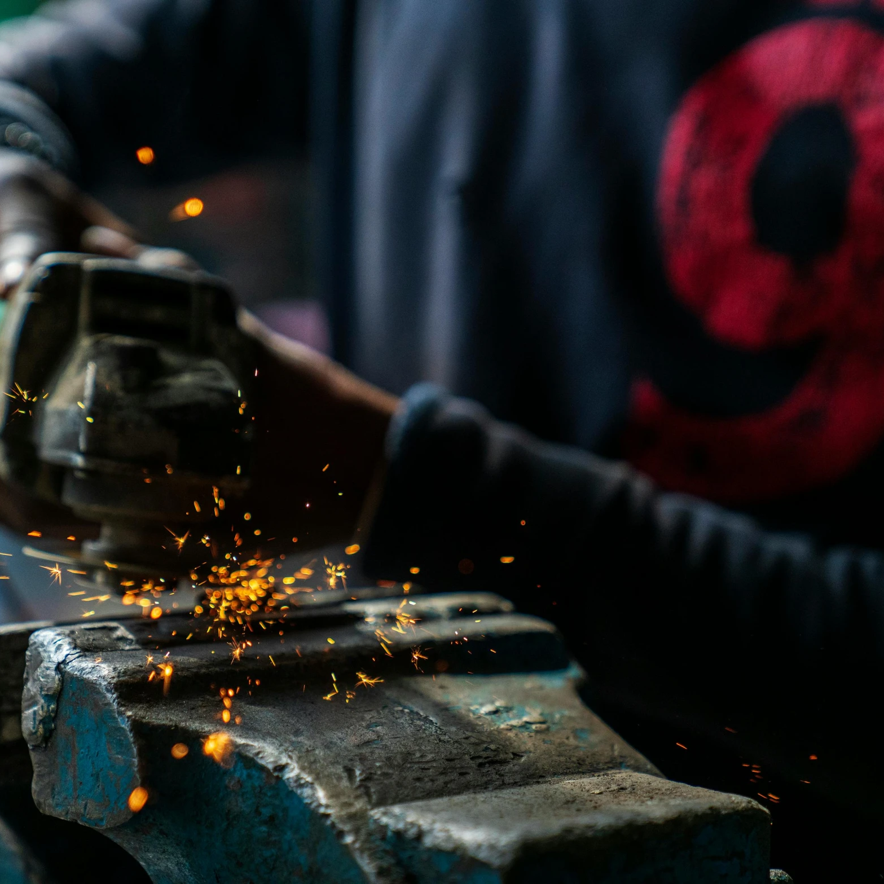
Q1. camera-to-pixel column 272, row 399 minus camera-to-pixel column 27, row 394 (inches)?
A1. About 4.1 inches

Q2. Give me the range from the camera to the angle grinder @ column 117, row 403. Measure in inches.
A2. About 14.6 inches

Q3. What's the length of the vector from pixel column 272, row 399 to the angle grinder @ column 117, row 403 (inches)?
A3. About 5.6 inches

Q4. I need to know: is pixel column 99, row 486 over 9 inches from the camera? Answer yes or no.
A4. Yes

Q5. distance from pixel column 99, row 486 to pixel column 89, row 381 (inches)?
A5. About 1.4 inches

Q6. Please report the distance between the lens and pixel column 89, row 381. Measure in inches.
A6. About 14.7 inches

